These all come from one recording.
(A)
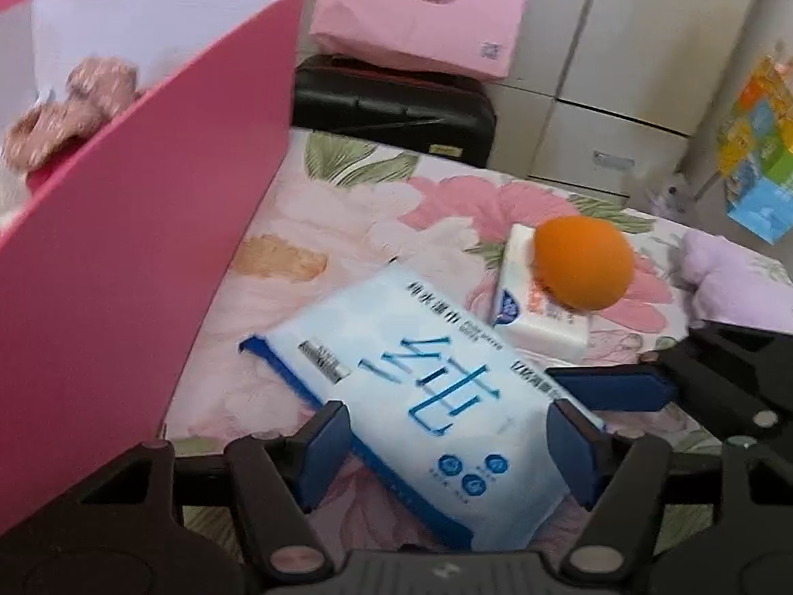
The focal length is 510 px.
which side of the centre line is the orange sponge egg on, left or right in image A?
right
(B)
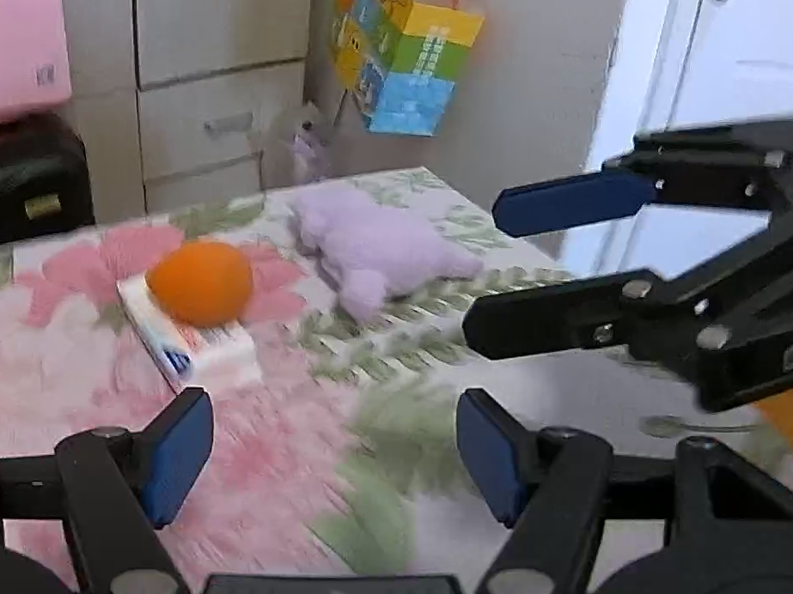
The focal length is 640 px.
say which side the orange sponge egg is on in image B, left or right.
left
